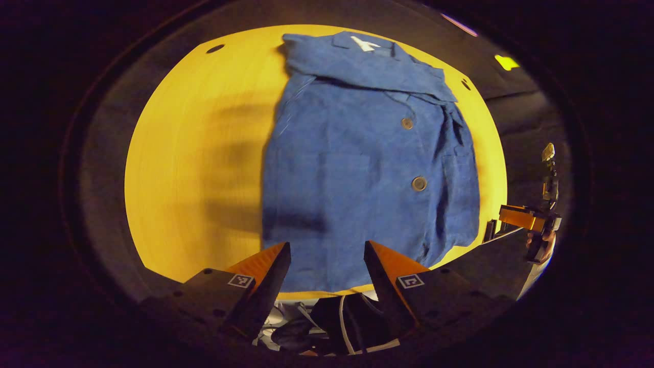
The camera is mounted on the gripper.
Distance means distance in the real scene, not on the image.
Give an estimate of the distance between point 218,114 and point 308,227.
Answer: About 9.1 inches.
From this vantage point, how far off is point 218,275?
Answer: About 2.6 inches.
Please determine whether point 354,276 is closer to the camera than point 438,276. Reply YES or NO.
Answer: NO.
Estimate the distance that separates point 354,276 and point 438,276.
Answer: About 6.5 inches.
